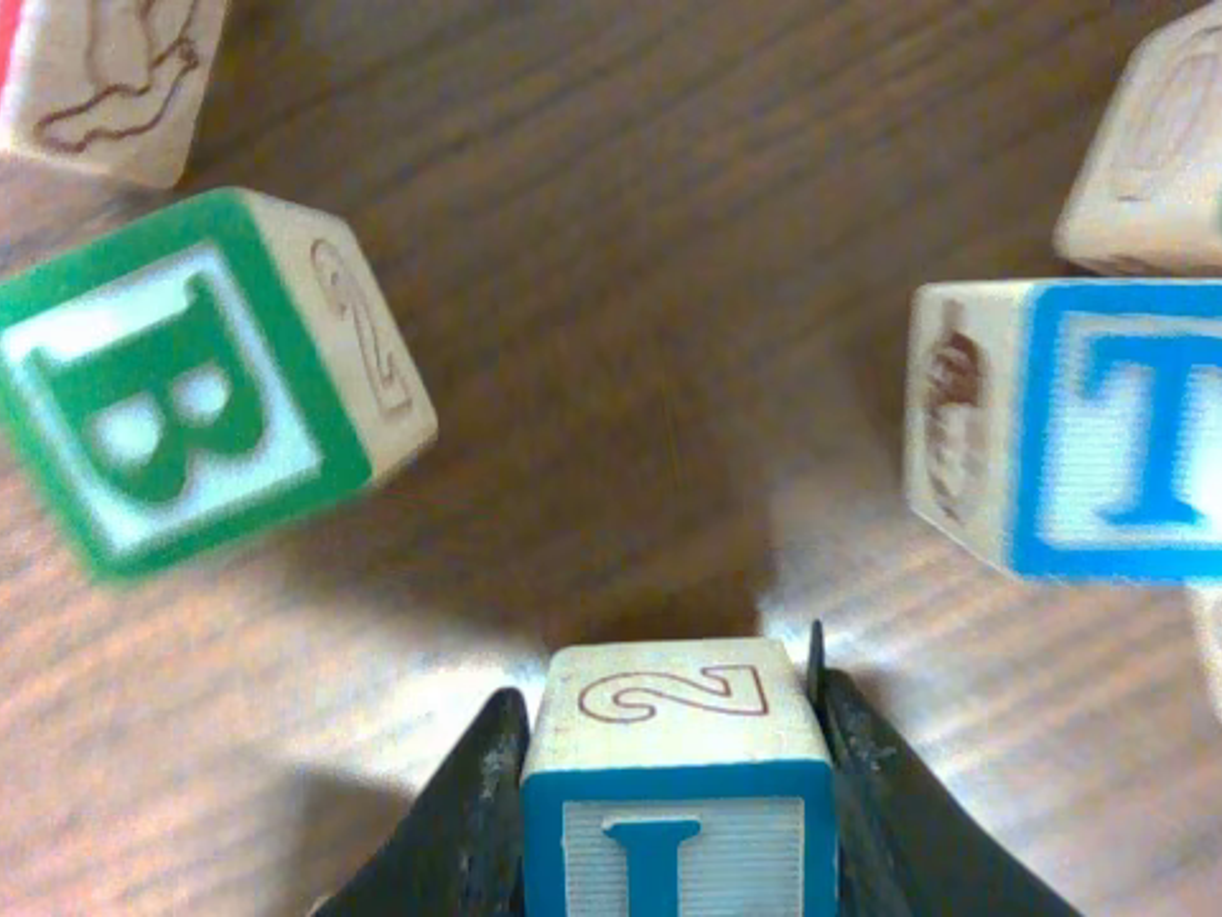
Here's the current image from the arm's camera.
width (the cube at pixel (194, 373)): 3.9 cm
